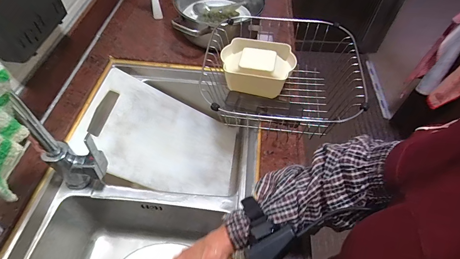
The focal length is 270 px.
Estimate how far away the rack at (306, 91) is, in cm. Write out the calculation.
Endpoints: (198, 83), (365, 83)
True size: about 40.3 cm
Size in pixels = 365 - 198 = 167 px
Depth = focal length * true size / size in pixels = 270 * 40.3 / 167 = 65.2 cm
